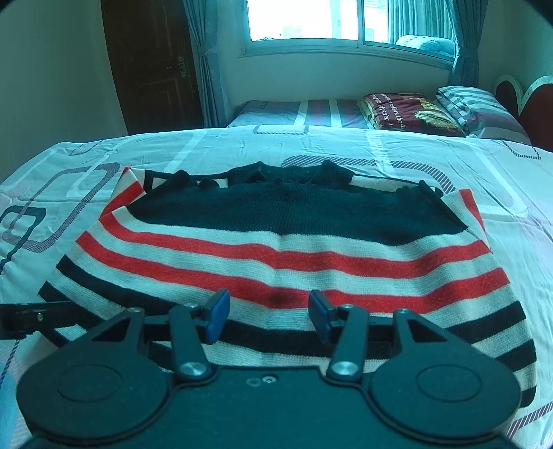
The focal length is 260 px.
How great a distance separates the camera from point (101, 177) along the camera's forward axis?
0.406 metres

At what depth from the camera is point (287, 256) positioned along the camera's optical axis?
19.9 cm

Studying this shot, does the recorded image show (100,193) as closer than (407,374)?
No

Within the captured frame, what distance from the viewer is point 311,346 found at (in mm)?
147

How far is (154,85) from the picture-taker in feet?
5.471

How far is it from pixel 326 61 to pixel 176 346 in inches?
73.83

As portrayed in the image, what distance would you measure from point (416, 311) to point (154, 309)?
190 mm

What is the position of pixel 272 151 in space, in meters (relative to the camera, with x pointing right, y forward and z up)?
(0.002, 0.390, 0.133)

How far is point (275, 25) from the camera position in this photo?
4.745 feet

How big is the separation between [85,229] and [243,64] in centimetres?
171.0

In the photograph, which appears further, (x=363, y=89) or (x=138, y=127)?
(x=138, y=127)

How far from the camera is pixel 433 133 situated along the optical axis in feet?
3.218

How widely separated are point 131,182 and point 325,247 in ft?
0.817

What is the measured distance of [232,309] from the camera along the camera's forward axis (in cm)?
16.7

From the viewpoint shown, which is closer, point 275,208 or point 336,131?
point 275,208

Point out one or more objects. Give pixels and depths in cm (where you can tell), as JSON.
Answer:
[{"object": "striped pillow", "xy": [480, 110]}, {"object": "window", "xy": [346, 20]}, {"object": "small knitted sweater", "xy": [283, 256], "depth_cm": 20.0}, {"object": "folded dark red blanket", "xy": [408, 112], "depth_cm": 104.8}, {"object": "dark door", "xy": [151, 61], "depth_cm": 152.8}, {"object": "bed sheet", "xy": [484, 166], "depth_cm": 32.6}]

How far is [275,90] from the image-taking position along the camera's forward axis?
162.1 cm

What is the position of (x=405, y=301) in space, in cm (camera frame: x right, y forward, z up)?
(9.9, 16.7, -4.9)
